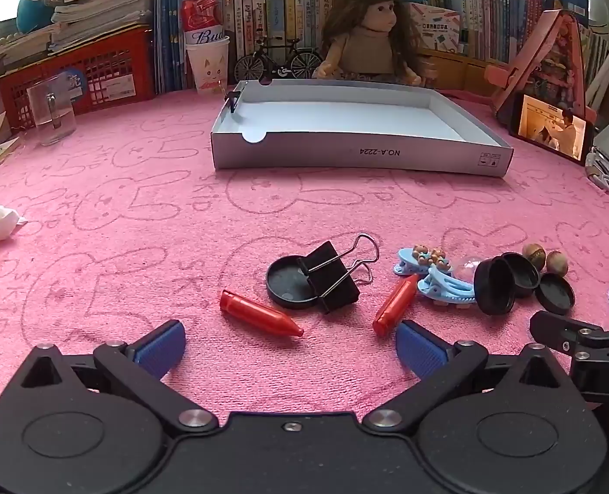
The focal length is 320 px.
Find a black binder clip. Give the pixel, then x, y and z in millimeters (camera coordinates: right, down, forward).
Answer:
[334, 277], at (15, 15, 166)

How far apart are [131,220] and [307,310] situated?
0.505 feet

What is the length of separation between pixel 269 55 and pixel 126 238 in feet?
1.619

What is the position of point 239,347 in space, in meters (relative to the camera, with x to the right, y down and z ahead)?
(-0.032, 0.049, 0.151)

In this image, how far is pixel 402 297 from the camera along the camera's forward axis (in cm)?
16.4

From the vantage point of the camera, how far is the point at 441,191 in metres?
0.269

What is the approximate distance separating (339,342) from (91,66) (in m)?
0.643

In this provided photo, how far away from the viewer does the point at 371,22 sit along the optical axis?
427 mm

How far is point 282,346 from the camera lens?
6.02 inches

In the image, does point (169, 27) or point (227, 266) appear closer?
point (227, 266)

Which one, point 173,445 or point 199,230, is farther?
point 199,230

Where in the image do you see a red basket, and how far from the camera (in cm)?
(77, 77), 45.2 cm

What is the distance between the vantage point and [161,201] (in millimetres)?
242

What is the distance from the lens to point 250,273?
18.8 cm

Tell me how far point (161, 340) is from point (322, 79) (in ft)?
1.511

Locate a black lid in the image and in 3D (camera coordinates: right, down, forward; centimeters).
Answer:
(288, 282), at (-0.9, 2.0, 17.9)

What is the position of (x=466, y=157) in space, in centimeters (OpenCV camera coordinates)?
(16.0, -8.7, 28.2)

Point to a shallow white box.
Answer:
(485, 160)

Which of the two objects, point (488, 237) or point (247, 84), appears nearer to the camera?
point (488, 237)

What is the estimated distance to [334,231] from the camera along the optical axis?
219mm

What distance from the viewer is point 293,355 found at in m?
0.149
